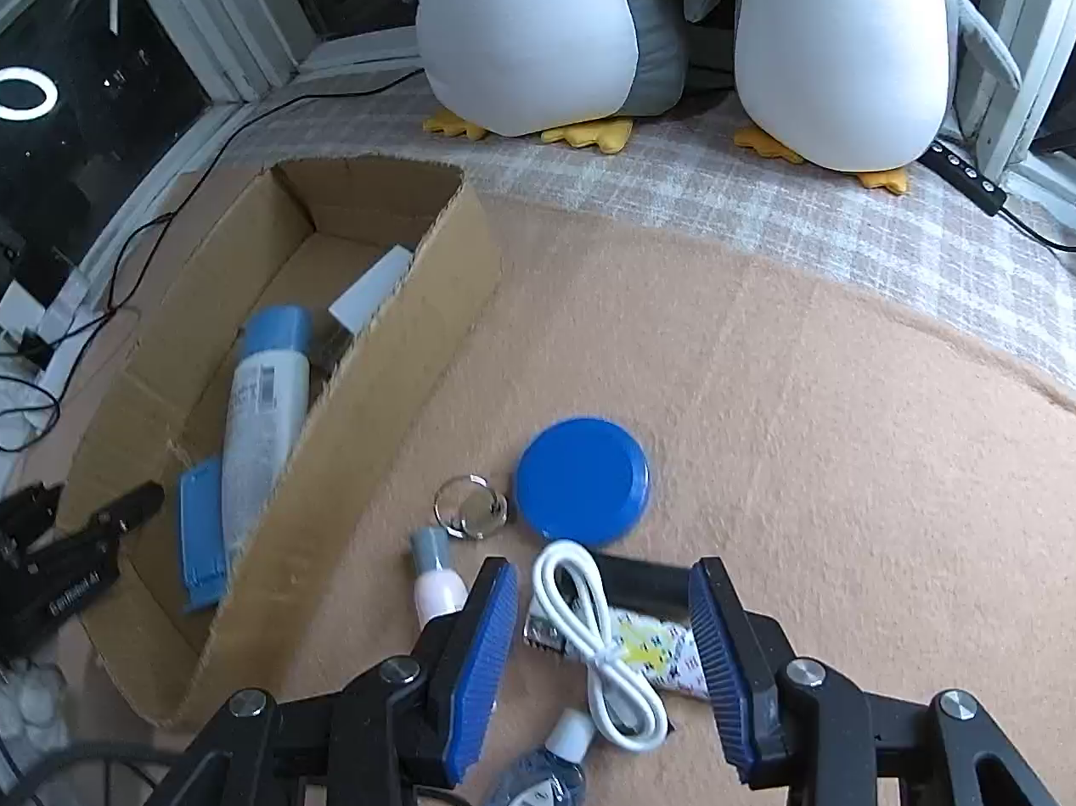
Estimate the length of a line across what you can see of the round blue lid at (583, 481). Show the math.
Real span ≈ 5.0 cm
Edges: (515, 481), (649, 481)
Apparent span = 649 - 515 = 134 px
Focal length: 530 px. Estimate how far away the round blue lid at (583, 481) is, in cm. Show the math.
Distance from the camera = focal length × real span / apparent span = 530 × 5.0 / 134 = 19.8 cm
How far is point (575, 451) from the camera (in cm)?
19.5
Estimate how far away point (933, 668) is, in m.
0.157
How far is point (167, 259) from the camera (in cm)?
32.5
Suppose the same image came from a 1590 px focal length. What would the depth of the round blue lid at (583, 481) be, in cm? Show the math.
Distance from the camera = focal length × real span / apparent span = 1590 × 5.0 / 134 = 59.3 cm
